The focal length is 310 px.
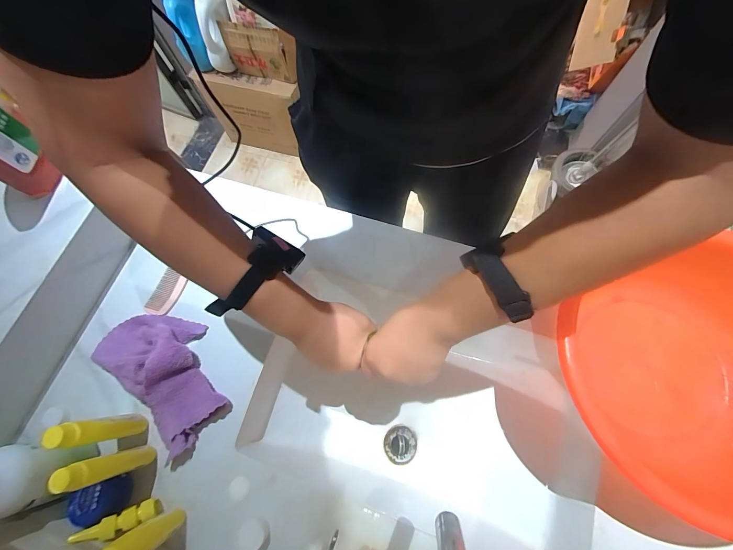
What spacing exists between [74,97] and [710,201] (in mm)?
465

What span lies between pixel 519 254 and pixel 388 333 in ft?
0.563

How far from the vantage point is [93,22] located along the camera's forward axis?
24.6 centimetres

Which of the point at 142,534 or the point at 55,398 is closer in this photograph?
the point at 142,534

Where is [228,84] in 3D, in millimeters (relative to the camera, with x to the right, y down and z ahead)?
(-589, -809, 1325)

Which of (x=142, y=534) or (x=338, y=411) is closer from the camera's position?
(x=142, y=534)

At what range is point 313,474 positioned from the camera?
497 millimetres

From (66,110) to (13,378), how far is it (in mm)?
489

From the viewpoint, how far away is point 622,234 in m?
0.237

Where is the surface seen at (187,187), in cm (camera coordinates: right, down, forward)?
(-18.5, -9.1, 32.3)

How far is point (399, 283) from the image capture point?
1.857 feet

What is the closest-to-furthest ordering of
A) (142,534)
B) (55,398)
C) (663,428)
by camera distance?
(142,534) < (663,428) < (55,398)

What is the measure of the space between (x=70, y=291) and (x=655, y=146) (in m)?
0.780

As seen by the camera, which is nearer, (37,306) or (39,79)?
(39,79)

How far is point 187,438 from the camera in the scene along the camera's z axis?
0.482m

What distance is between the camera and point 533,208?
1403mm

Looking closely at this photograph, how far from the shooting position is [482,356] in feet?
1.989

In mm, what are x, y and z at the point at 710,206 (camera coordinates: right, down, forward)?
(236, -47, 213)

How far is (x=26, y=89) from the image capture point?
23.1cm

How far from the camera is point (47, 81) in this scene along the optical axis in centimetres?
22.4

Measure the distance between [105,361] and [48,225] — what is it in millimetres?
244

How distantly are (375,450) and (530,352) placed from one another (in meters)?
0.338

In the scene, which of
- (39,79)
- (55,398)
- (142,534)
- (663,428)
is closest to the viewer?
(39,79)
